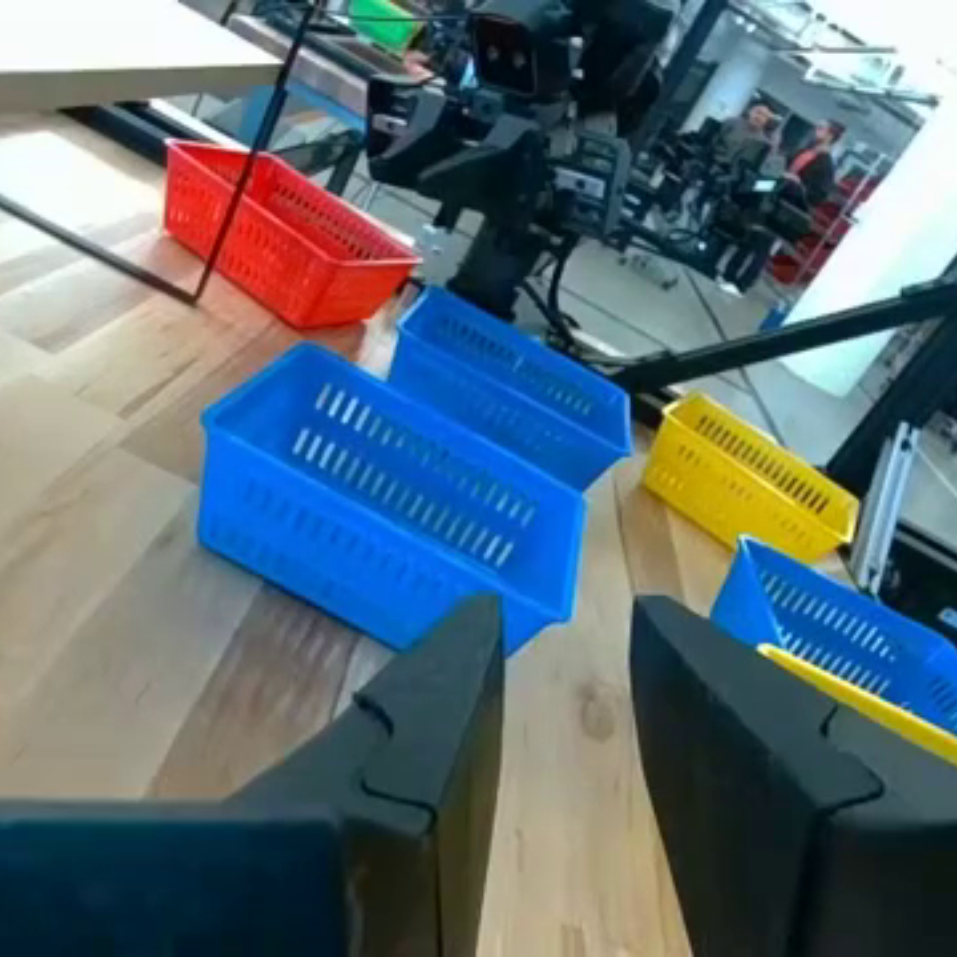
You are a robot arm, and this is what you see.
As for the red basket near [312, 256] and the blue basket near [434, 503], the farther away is the red basket.
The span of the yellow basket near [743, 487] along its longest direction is 0.149 m.
